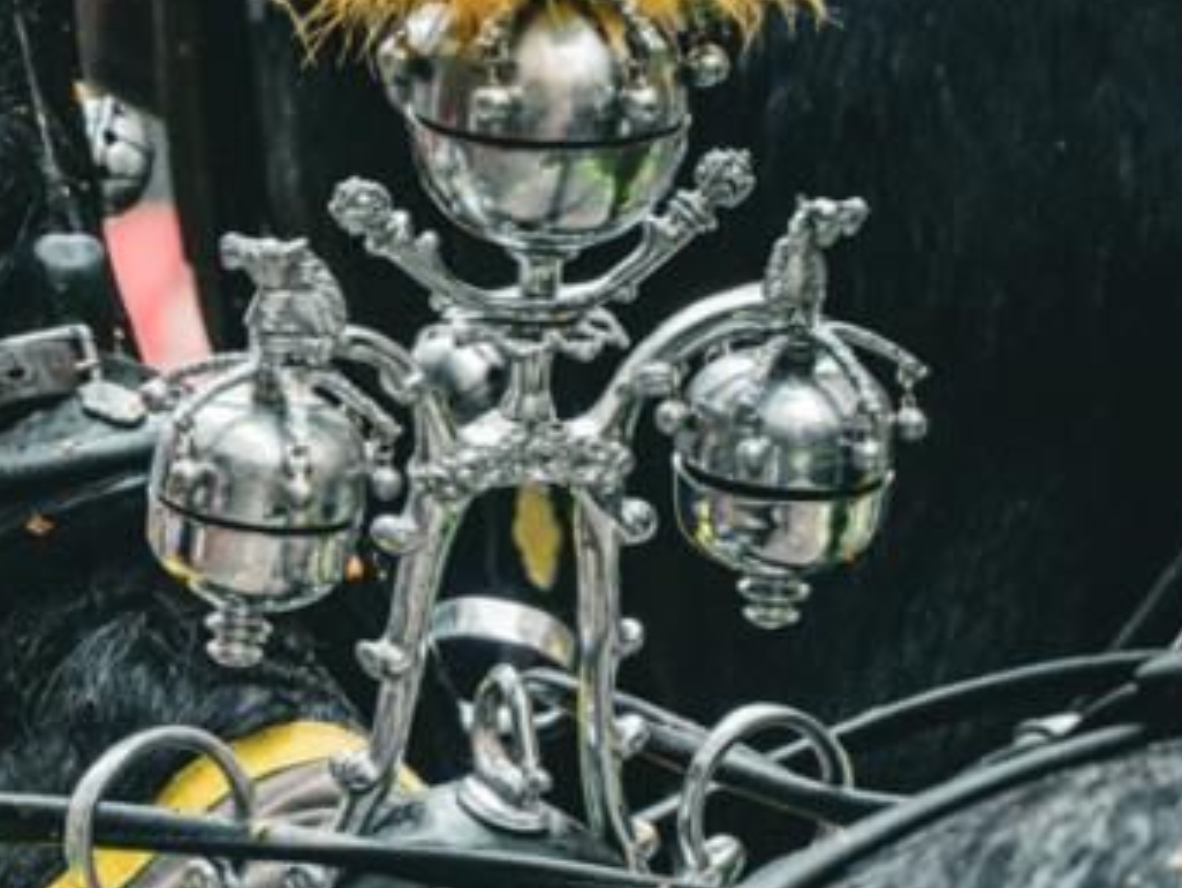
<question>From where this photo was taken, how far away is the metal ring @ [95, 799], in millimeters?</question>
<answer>1092 millimeters, roughly.</answer>
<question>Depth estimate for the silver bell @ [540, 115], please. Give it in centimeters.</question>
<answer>Roughly 102.7 centimeters.</answer>
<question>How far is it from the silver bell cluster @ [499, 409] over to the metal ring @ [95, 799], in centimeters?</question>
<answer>Around 14.3 centimeters, point to point.</answer>
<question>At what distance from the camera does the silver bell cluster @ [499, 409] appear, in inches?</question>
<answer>It's roughly 42.5 inches from the lens.</answer>
